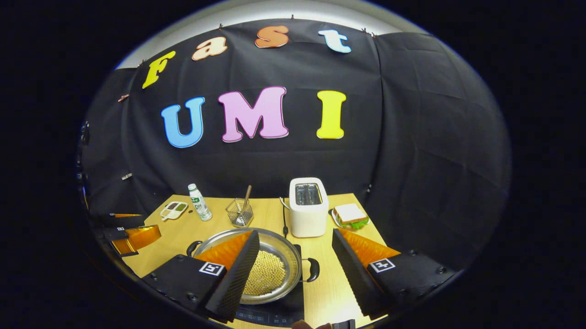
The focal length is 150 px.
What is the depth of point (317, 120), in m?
0.765
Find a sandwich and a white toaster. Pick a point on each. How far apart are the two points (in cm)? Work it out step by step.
Sandwich: pixel (353, 220), depth ~ 47.4 cm
White toaster: pixel (308, 197), depth ~ 47.9 cm
Difference across the image ~ 19.7 cm
Depth difference = 47.9 - 47.4 = 0.5 cm
Straight-line distance = sqrt(difference across the image**2 + depth difference**2) = sqrt(19.7**2 + 0.5**2) = 19.7 cm
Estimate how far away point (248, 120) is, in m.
0.725
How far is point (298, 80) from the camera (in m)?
0.672
